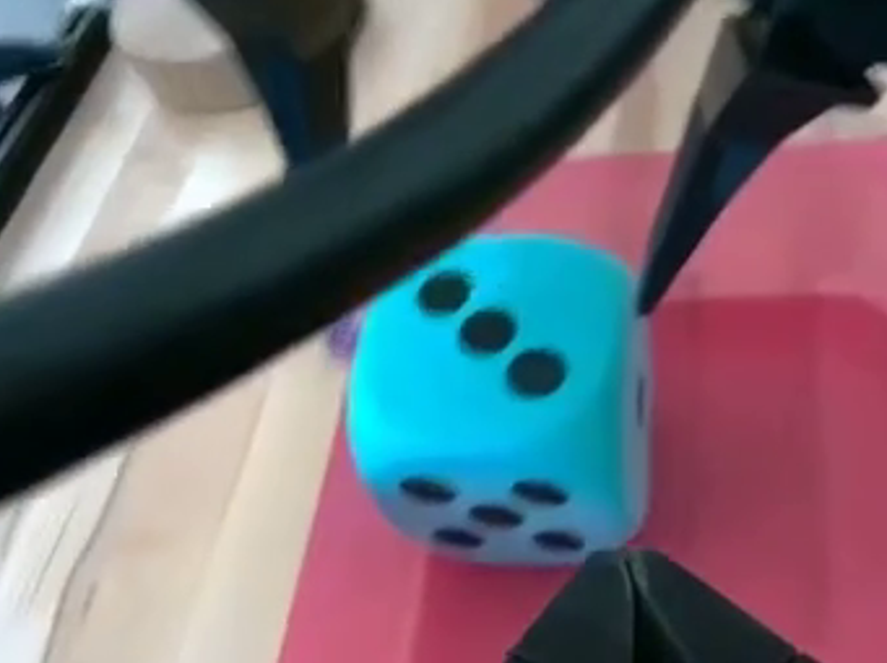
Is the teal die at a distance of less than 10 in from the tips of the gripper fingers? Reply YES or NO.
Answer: YES
